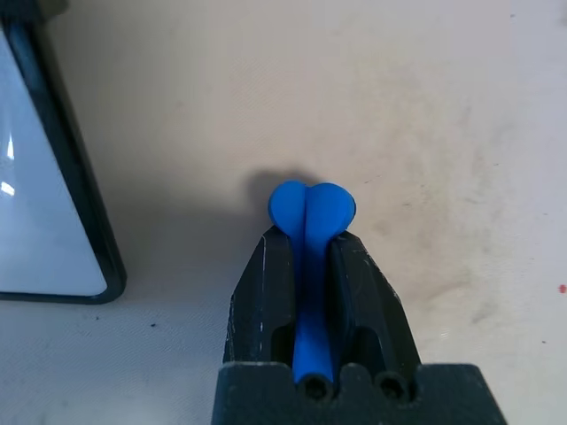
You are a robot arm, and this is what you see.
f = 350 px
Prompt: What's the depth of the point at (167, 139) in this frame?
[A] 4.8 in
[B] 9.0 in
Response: [A] 4.8 in

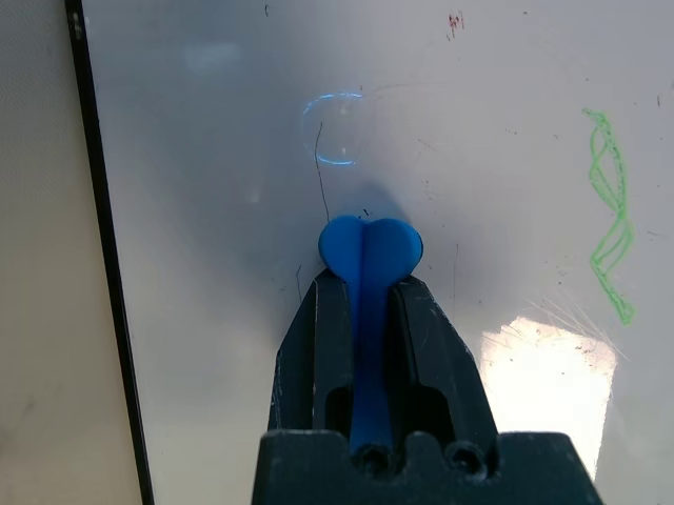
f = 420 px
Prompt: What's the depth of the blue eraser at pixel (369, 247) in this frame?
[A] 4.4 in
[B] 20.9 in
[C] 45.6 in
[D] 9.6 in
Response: [A] 4.4 in

